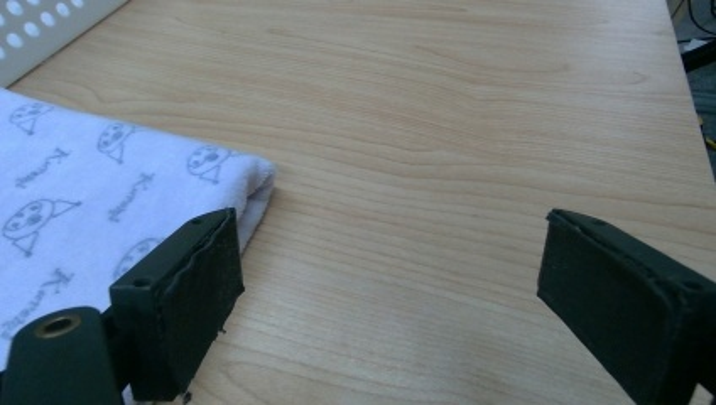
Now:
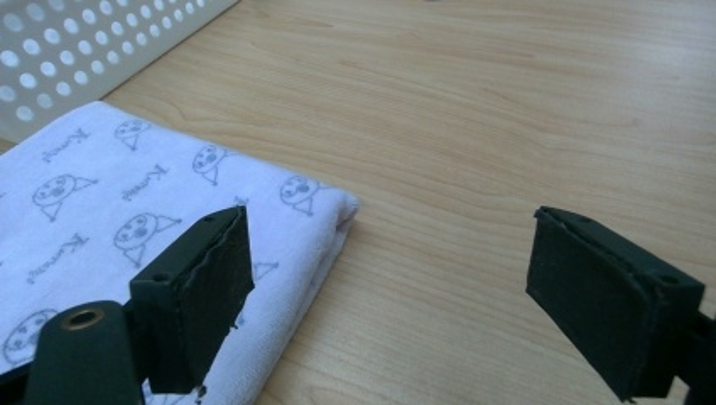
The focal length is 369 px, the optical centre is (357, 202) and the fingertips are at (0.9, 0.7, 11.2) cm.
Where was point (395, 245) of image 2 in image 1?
[319, 209]
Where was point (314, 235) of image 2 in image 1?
[219, 203]
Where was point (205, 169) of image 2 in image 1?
[110, 148]
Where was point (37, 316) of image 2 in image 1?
out of view
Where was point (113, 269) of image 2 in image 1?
[0, 260]
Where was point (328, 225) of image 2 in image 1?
[235, 191]
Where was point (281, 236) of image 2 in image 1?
[185, 208]
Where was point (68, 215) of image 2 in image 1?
out of view
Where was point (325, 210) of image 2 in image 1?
[232, 176]
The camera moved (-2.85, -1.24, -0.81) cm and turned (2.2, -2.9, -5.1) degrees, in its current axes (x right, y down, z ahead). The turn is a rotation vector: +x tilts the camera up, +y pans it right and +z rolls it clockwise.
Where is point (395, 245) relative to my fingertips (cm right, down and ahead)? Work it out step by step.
Same point in image 1: (319, 209)
Lens distortion: small
Without the rotation = (319, 209) rotated by (-2.2, 2.9, 5.1) degrees = (337, 221)
Disparity in x = 337 - 395 = -58 px
Pixels from centre = 337 - 357 = -20 px
Depth = (focal length × move right - pixels from centre × move ahead) / disparity = (369 × (-2.85) - (-20) × (-0.81)) / (-58) = (-1051.65 - 16.2) / (-58) = -1067.85 / (-58) = 18.4 cm
Right of the camera = (x - centre x) × depth / focal length = (395 - 357) × 18.4 / 369 = 1.9 cm
Down from the camera = (y - centre y) × depth / focal length = (245 - 202) × 18.4 / 369 = 2.1 cm
Offset = (right, down, depth) - fingertips = (1.9, 2.1, 18.4) - (0.9, 0.7, 11.2) = (1.0, 1.4, 7.2) cm
Between the fingers? no
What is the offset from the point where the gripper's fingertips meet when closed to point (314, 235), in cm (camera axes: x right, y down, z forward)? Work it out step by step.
Same point in image 1: (219, 203)
Lens distortion: small
Without the rotation = (219, 203) rotated by (-2.2, 2.9, 5.1) degrees = (240, 206)
Disparity in x = 240 - 314 = -74 px
Pixels from centre = 240 - 357 = -117 px
Depth = (focal length × move right - pixels from centre × move ahead) / disparity = (369 × (-2.85) - (-117) × (-0.81)) / (-74) = (-1051.65 - 94.77) / (-74) = -1146.42 / (-74) = 15.5 cm
Right of the camera = (x - centre x) × depth / focal length = (314 - 357) × 15.5 / 369 = -1.8 cm
Down from the camera = (y - centre y) × depth / focal length = (235 - 202) × 15.5 / 369 = 1.4 cm
Offset = (right, down, depth) - fingertips = (-1.8, 1.4, 15.5) - (0.9, 0.7, 11.2) = (-2.7, 0.7, 4.3) cm
Between the fingers? no
